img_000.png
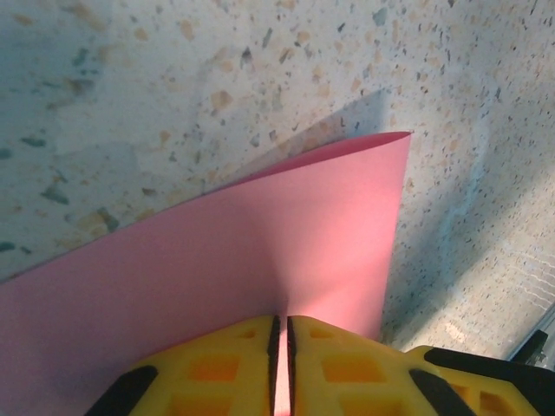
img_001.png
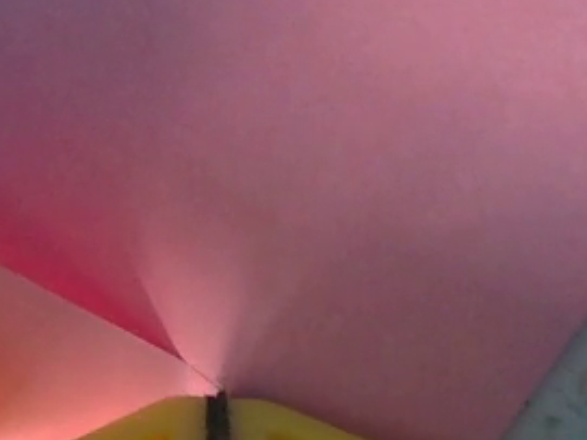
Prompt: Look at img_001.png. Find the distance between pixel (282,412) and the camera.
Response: approx. 8.8 centimeters

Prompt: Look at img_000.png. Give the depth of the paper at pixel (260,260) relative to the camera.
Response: approx. 7.7 centimeters

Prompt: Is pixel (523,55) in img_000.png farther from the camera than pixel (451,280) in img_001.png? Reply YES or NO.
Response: YES

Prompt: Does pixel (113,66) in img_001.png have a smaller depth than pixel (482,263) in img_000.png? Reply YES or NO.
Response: YES

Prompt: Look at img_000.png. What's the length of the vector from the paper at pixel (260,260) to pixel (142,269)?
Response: approx. 2.6 centimeters

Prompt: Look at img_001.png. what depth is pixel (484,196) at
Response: approx. 8.1 centimeters

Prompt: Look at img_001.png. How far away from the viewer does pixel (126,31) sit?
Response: approx. 9.4 centimeters

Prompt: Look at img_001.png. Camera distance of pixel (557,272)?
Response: approx. 8.0 centimeters

